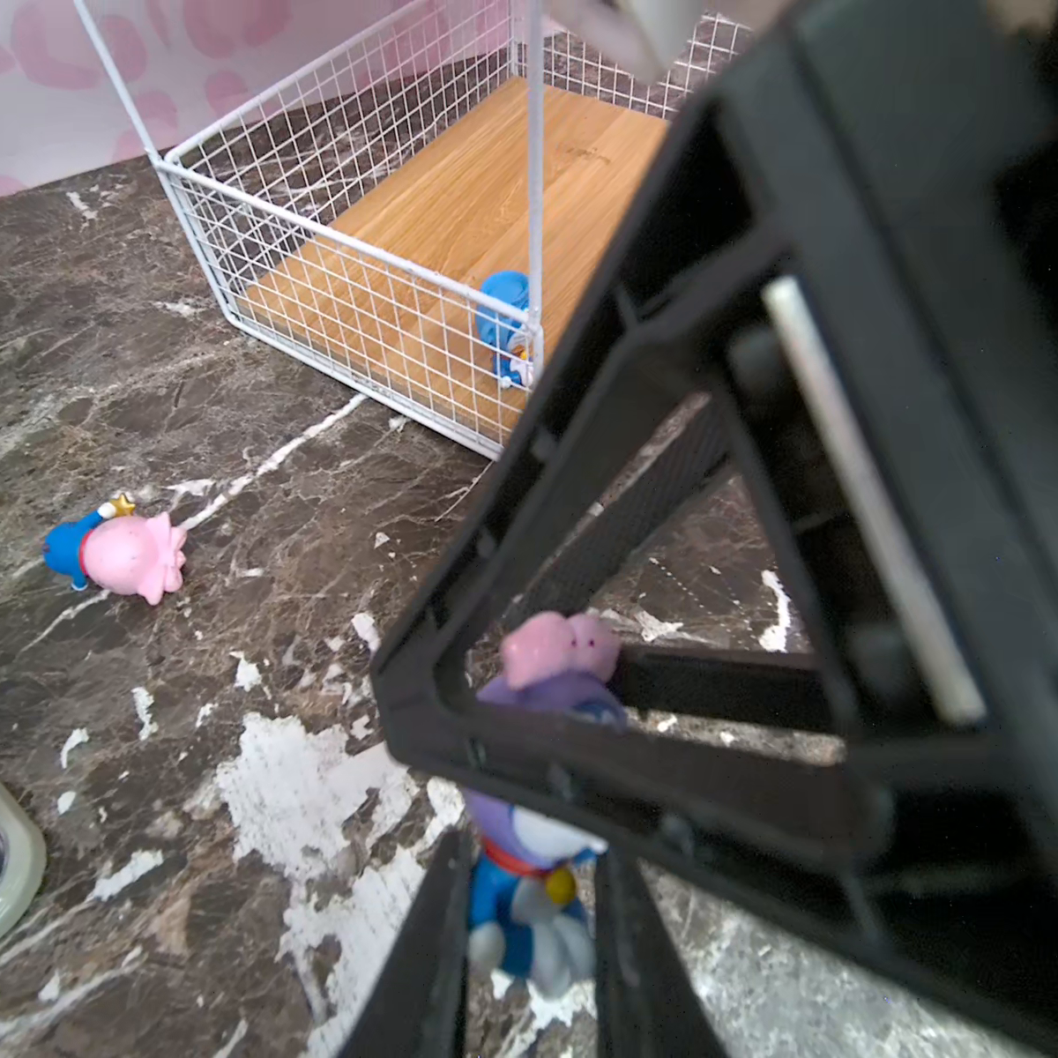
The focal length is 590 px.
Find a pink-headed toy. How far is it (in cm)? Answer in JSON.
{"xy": [121, 548], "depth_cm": 22.6}
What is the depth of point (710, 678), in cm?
9.4
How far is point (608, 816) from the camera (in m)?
0.061
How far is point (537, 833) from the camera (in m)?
0.083
